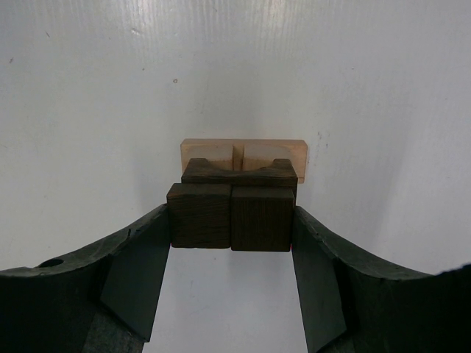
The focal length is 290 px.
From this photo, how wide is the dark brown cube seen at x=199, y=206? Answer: 29 millimetres
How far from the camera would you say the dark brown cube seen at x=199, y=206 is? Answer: 136 millimetres
